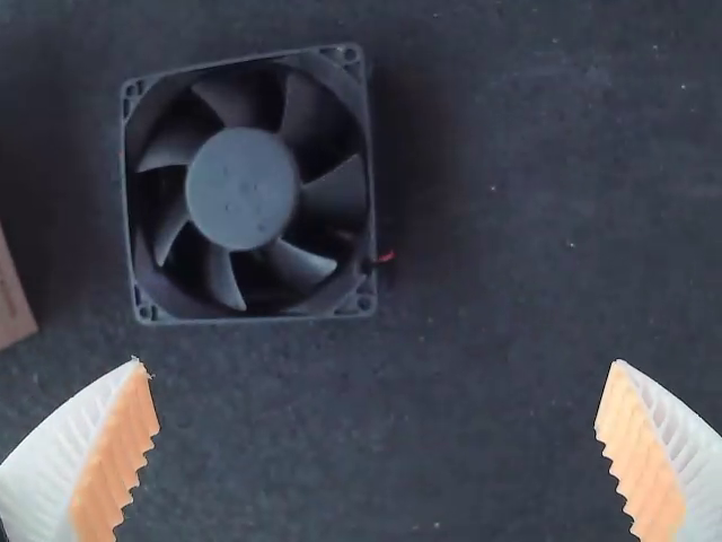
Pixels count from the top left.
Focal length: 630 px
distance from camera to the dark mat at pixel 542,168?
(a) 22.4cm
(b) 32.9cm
a

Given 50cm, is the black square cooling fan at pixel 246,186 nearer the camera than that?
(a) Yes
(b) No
a

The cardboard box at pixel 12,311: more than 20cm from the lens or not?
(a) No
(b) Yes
b

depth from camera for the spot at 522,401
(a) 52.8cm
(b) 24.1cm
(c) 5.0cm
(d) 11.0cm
b

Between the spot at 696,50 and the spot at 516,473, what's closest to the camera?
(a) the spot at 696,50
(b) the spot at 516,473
a

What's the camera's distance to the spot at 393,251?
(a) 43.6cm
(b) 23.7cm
b

